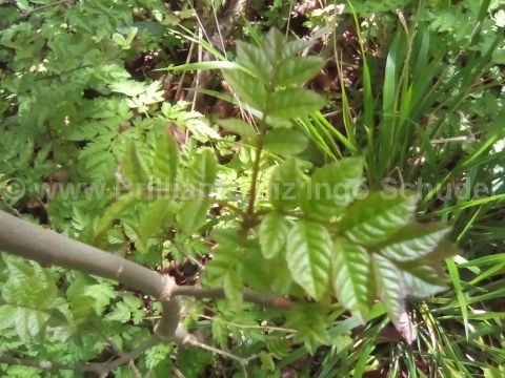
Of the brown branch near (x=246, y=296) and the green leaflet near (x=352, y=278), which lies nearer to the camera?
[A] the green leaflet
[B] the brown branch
A
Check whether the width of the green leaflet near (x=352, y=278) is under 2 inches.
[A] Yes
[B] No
A
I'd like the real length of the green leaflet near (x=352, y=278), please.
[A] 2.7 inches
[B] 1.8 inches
B
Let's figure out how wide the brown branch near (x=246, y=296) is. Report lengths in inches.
0.3 inches
